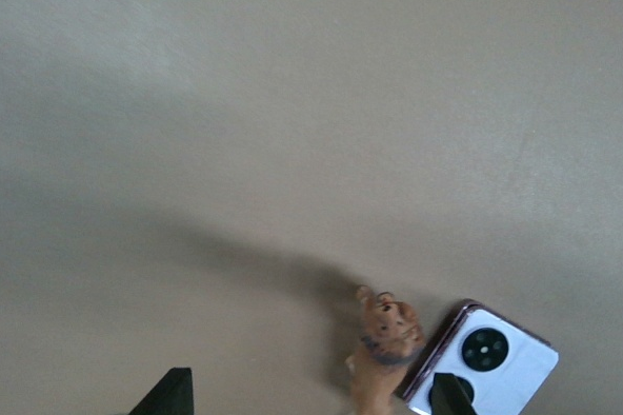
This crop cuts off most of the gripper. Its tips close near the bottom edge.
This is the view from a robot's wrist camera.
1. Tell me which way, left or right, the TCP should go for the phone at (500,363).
To reach the phone at (500,363), the hand has to go right.
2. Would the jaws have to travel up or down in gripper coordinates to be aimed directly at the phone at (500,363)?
In the gripper frame, the vertical direction toward the phone at (500,363) is down.
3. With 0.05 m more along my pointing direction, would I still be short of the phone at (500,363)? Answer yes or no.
yes
